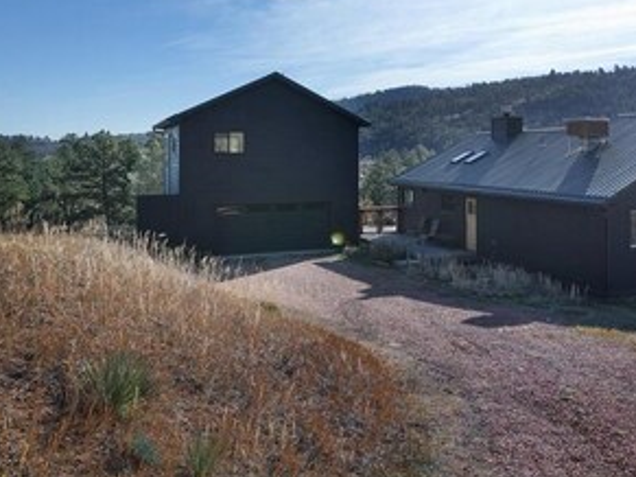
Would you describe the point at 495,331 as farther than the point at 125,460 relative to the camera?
Yes

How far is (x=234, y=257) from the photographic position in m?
24.5

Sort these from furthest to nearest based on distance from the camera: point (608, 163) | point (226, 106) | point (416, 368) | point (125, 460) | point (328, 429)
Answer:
point (226, 106)
point (608, 163)
point (416, 368)
point (328, 429)
point (125, 460)

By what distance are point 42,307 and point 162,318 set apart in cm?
119

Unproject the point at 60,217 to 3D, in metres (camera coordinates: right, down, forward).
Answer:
(-9.16, -0.93, 26.90)

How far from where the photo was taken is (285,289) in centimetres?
1651

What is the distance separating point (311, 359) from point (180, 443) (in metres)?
2.38

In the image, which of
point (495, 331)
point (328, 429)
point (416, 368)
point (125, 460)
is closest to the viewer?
point (125, 460)

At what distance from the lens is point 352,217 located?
25.9 m

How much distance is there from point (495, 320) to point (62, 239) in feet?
24.2

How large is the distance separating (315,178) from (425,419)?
19.4 m

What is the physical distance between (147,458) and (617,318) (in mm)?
11348

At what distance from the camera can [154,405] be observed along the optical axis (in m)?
5.73

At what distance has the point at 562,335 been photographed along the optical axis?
10623 mm

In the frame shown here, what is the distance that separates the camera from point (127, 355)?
6.02 m

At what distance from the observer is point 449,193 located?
78.6ft

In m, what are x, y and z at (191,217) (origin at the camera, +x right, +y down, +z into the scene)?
(-4.11, -0.81, 24.09)

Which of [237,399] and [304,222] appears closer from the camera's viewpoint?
[237,399]

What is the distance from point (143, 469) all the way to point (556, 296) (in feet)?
43.3

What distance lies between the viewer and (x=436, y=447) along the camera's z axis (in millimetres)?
5676

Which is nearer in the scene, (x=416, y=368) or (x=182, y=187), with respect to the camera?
(x=416, y=368)

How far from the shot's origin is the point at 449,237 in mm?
23928

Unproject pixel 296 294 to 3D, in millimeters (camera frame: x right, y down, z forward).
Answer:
(-389, 1202, 15838)
